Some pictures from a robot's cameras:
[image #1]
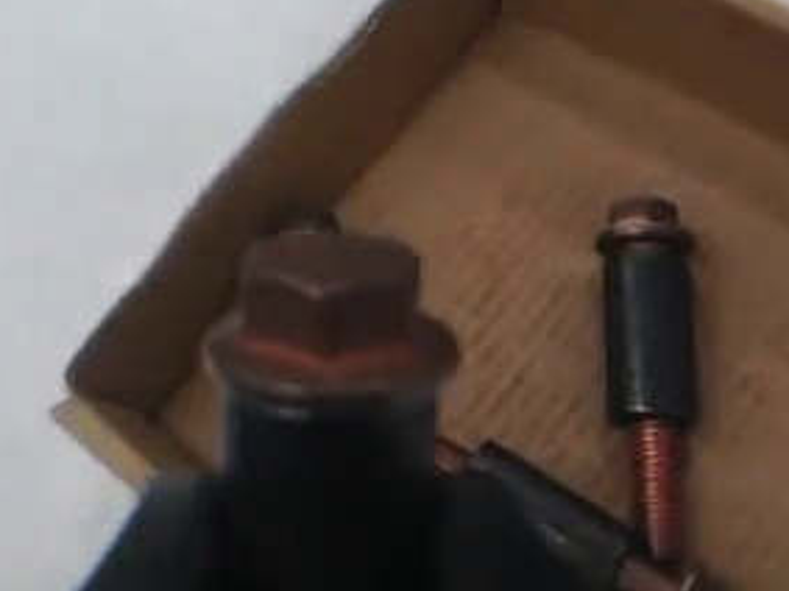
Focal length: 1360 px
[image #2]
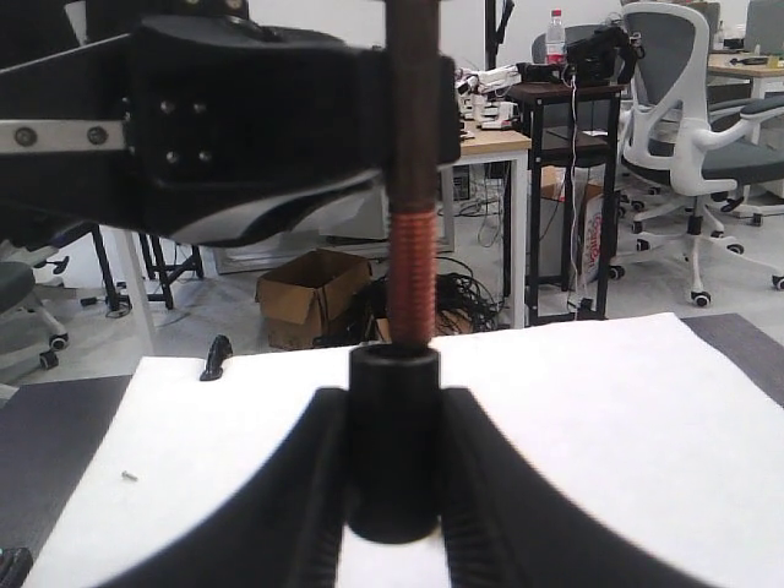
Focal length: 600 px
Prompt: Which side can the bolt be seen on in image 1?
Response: right

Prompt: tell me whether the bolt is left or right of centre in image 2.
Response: left

